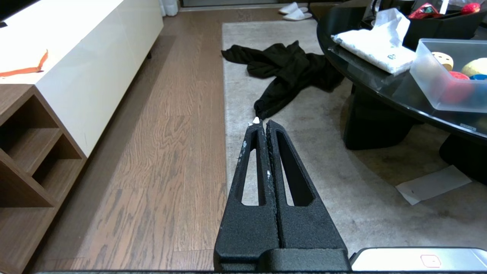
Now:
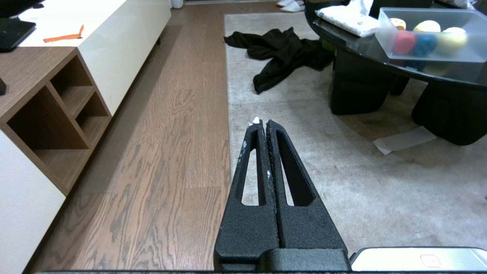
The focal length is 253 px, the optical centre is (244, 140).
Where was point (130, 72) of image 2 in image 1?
[112, 100]
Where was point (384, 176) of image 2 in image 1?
[413, 235]
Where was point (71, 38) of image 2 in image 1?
[28, 72]
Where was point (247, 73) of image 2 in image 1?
[248, 95]
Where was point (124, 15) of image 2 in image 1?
[104, 34]
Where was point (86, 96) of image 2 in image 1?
[50, 142]
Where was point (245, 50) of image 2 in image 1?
[245, 66]
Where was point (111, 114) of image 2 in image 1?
[85, 155]
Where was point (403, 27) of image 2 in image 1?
[450, 65]
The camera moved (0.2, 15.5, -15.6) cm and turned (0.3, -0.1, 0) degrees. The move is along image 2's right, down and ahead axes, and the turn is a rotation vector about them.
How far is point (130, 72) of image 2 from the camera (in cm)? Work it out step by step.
In image 1: (112, 100)
Lens distortion: small
Without the rotation = (112, 100) rotated by (-0.3, 0.1, 0) degrees = (113, 101)
Shift in y = 101 - 72 = 29 px
Pixels from centre = 101 - 140 = -39 px
Depth = (focal length * move down - pixels from centre * move ahead) / shift = (253 * 15.5 - (-39) * (-15.6)) / 29 = (3921.5 - 608.4) / 29 = 3313.1 / 29 = 114.2 cm
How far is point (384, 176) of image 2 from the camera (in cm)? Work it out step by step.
In image 1: (413, 235)
Lens distortion: small
Without the rotation = (413, 235) rotated by (-0.3, 0.1, 0) degrees = (414, 237)
Shift in y = 237 - 176 = 61 px
Pixels from centre = 237 - 140 = 97 px
Depth = (focal length * move down - pixels from centre * move ahead) / shift = (253 * 15.5 - 97 * (-15.6)) / 61 = (3921.5 - (-1513.2)) / 61 = 5434.7 / 61 = 89.1 cm
